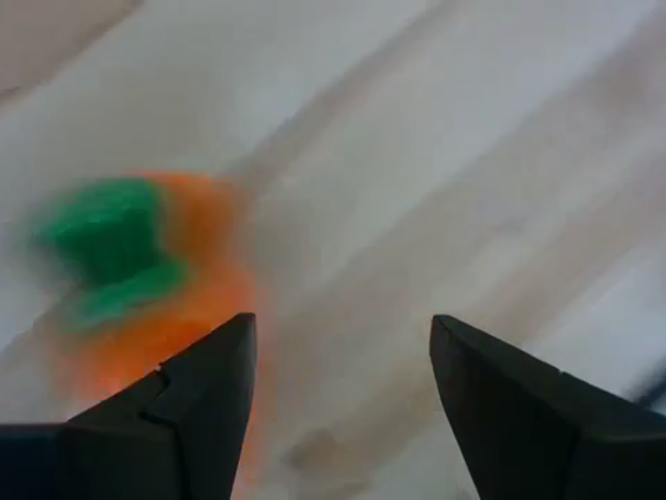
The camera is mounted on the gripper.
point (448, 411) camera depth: 0.10 m
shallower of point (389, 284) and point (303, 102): Point (303, 102)
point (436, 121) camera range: 0.15 m
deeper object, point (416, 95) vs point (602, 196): Point (602, 196)
